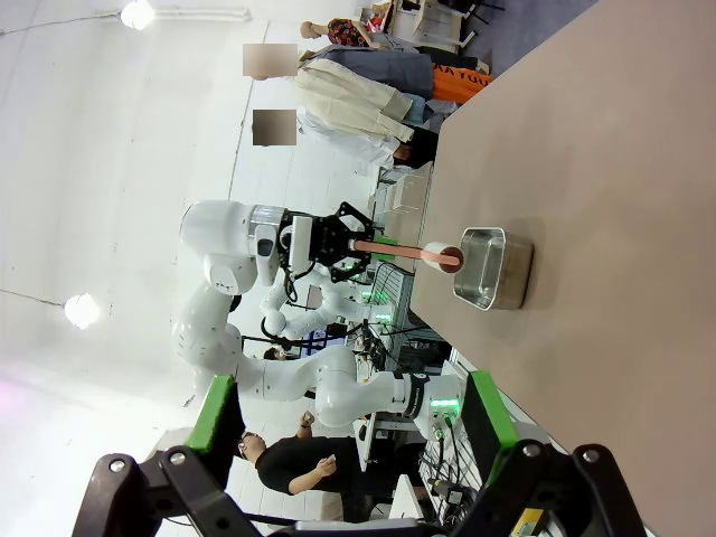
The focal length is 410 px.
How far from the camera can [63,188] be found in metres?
3.91

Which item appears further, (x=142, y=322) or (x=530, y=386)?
(x=142, y=322)

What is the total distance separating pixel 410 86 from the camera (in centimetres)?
178.9

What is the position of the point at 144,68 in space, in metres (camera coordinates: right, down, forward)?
(-2.556, -2.466, 3.920)

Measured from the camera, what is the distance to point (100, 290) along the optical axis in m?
4.23

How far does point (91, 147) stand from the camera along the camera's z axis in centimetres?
392.3

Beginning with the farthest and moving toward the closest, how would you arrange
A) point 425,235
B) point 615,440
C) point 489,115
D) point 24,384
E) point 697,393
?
1. point 24,384
2. point 425,235
3. point 489,115
4. point 615,440
5. point 697,393

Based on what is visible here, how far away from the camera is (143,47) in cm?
387.7

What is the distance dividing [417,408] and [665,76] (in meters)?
0.96

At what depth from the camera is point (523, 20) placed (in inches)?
96.17

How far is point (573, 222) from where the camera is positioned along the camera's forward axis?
18.89 inches

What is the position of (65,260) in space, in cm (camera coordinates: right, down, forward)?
(-362.8, -19.4, 408.6)

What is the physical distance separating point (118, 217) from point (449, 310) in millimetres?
4499

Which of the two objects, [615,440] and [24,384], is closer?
[615,440]

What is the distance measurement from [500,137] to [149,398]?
4.65 meters

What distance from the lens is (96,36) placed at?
11.945 feet

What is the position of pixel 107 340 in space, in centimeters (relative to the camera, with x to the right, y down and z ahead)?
(-313.7, 80.8, 435.0)

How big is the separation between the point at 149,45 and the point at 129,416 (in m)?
4.28

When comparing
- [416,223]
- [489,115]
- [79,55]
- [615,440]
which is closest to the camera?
[615,440]

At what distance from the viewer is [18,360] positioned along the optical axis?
11.546ft

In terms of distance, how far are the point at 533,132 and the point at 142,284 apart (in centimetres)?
469.0

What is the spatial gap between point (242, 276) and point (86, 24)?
5.37 metres
